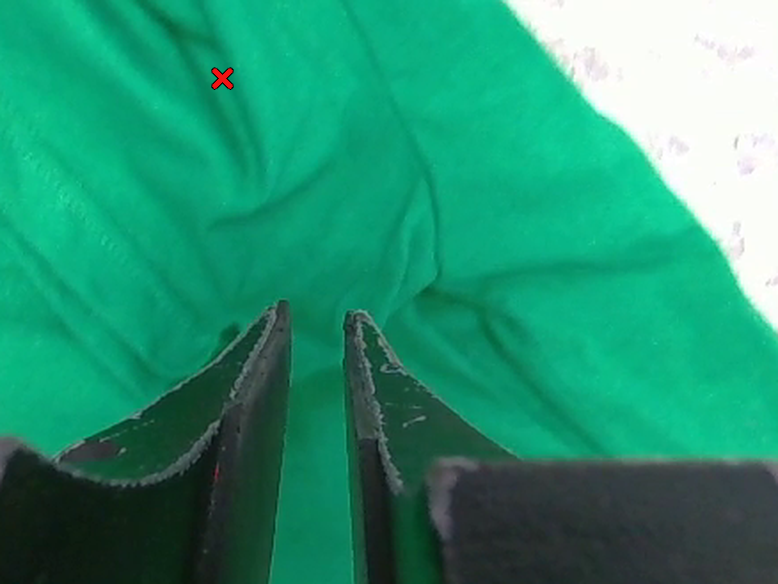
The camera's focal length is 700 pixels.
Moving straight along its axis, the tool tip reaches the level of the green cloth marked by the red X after 7.7 cm.
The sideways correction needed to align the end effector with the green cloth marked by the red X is 2.9 cm to the left.
